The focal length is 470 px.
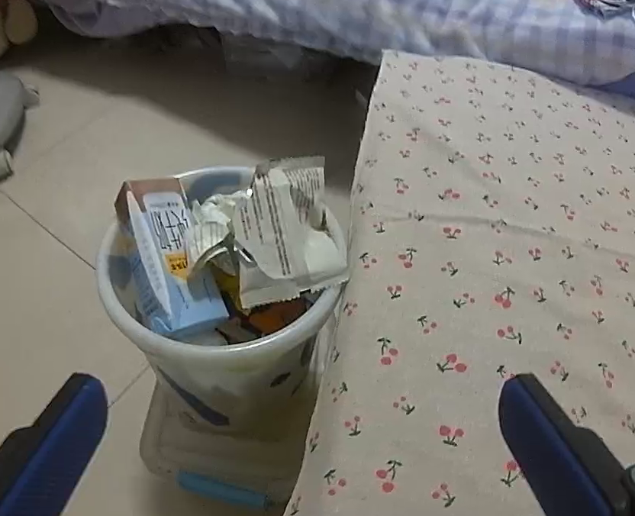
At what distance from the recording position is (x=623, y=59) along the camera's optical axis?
0.45 m

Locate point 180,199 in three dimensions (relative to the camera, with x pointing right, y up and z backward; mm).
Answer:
(-104, 44, -345)

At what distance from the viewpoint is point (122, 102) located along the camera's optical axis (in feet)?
3.39

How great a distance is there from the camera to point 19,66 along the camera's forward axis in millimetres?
1204

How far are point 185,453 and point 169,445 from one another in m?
0.02

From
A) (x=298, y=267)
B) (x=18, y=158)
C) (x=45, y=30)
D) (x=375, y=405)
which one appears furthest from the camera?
(x=45, y=30)

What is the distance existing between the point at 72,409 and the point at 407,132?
40.5 centimetres

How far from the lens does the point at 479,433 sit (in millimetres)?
237

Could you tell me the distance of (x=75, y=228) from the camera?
0.76m

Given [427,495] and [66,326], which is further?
[66,326]

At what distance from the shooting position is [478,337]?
279mm

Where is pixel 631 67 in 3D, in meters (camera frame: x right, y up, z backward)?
(0.399, 0.236, -0.460)

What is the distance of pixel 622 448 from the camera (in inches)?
8.77

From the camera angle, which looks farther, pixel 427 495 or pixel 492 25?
pixel 492 25

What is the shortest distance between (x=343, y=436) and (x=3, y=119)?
1.02 metres

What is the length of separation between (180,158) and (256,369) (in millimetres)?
674

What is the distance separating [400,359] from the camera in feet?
0.91

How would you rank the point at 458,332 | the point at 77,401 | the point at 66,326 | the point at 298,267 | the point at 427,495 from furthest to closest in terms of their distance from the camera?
1. the point at 66,326
2. the point at 298,267
3. the point at 458,332
4. the point at 427,495
5. the point at 77,401

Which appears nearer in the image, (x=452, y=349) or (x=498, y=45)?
(x=452, y=349)

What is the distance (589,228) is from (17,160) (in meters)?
1.06

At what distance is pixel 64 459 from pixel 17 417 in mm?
599

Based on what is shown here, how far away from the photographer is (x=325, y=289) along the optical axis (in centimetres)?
32.0

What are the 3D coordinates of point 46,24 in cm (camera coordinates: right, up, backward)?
(-89.9, 78.0, -123.7)
